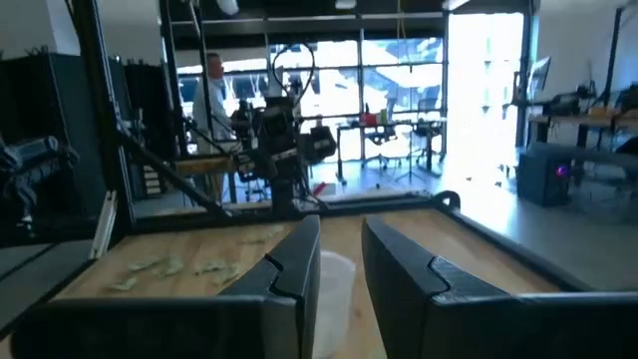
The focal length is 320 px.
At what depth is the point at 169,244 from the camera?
66.6 centimetres

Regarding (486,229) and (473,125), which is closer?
(486,229)

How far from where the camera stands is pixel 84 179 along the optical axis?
10.826 ft

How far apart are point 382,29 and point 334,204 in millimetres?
4575

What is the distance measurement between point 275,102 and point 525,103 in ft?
14.821

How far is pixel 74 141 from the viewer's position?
3.264 m

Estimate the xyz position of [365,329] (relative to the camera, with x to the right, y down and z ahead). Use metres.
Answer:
(0.057, 0.178, 0.382)

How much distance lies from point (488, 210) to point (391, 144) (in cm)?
186.1

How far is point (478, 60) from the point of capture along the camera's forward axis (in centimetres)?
460.3

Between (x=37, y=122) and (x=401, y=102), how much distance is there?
14.344 ft

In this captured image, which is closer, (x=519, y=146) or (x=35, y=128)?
(x=35, y=128)

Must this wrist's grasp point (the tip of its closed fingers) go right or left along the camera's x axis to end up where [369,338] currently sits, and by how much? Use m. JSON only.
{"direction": "right", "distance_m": 0.048}

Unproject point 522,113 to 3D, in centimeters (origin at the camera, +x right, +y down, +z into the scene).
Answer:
(272.2, -86.5, 426.7)

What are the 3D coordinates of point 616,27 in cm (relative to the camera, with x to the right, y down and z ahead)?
(351.2, -177.1, 378.4)

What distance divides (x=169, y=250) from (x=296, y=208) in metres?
0.283

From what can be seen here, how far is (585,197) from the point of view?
10.962 feet

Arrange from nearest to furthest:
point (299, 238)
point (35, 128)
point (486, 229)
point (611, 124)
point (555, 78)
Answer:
point (299, 238) → point (486, 229) → point (611, 124) → point (35, 128) → point (555, 78)

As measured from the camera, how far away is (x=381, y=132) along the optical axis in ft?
15.512

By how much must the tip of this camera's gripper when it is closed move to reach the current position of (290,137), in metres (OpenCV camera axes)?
(-0.060, -0.095, 0.493)

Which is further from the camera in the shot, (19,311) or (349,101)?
(349,101)

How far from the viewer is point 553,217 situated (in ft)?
9.548

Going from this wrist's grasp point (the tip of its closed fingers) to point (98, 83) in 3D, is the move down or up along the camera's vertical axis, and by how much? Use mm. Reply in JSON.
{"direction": "up", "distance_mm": 212}

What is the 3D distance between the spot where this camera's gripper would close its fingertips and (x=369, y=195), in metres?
0.763

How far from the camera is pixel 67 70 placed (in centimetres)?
324.6

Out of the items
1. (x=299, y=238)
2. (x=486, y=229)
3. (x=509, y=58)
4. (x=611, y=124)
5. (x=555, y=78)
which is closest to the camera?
(x=299, y=238)

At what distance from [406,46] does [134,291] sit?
499.2 cm

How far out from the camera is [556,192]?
3156 millimetres
